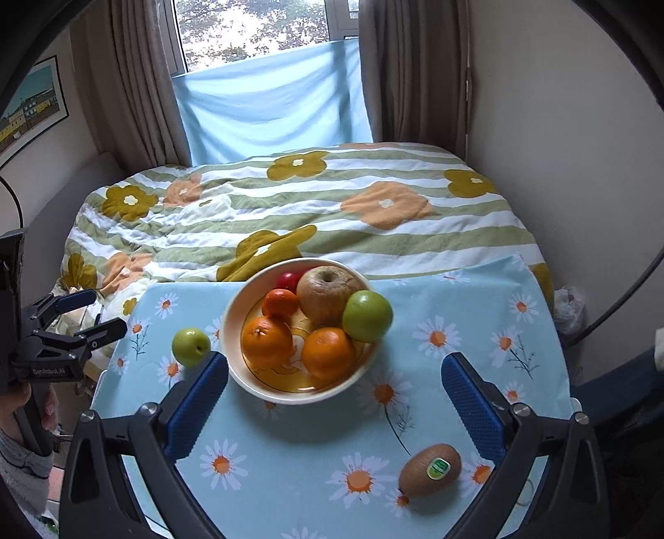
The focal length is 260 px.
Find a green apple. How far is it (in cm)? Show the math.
Location: (367, 314)
Edges: (360, 341), (375, 292)
Apparent size = √((375 - 360)² + (341 - 292)²) = 51 px
True size ≈ 5.1 cm
Distance from the camera = focal length · true size / apparent size = 260 · 5.1 / 51 = 26.0 cm
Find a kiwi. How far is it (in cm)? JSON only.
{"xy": [429, 471], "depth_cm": 17.2}
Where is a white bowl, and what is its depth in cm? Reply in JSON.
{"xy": [233, 331], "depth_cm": 30.7}
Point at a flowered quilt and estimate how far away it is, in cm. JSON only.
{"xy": [290, 207], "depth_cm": 83.2}
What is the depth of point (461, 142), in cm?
111.4
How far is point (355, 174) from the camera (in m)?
0.918
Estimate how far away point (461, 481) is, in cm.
18.1
